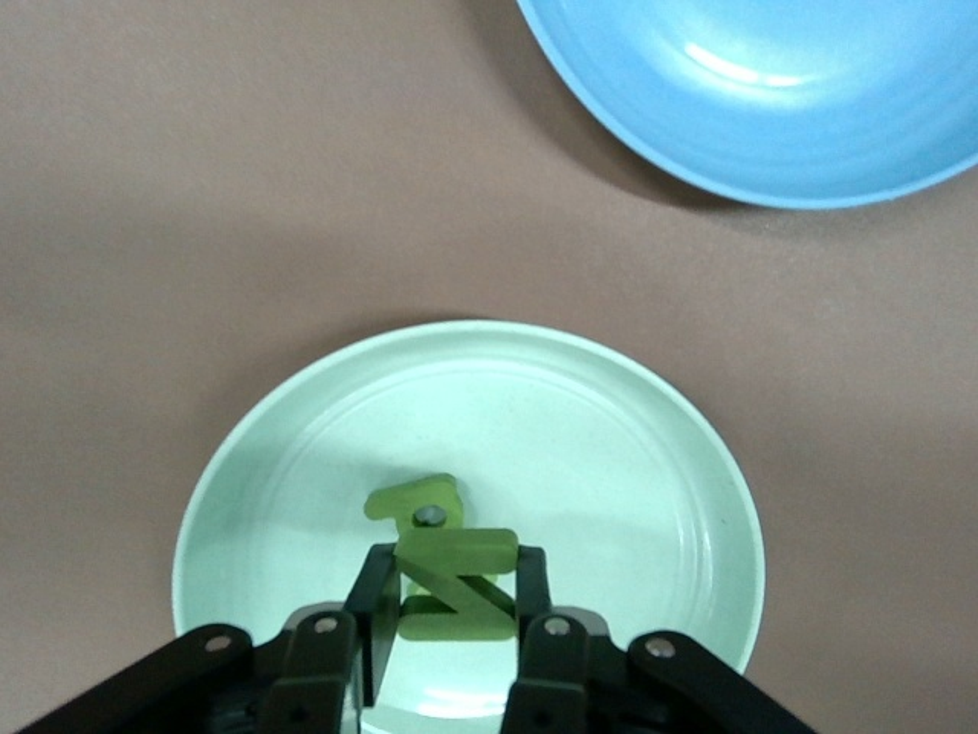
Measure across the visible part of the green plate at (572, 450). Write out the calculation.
Physical span: about 17.4 cm
Edges: (203, 472), (753, 503)
Span in the image = sqrt((753 - 203)^2 + (503 - 472)^2) = 551 px
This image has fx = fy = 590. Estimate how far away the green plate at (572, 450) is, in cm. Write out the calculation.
Distance from the camera = focal length * physical span / span in the image = 590 * 17.4 / 551 = 18.6 cm
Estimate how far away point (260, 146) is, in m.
0.185
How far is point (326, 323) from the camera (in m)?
0.198
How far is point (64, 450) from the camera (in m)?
0.202
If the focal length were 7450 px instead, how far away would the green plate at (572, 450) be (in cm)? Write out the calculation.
Distance from the camera = focal length * physical span / span in the image = 7450 * 17.4 / 551 = 235.3 cm
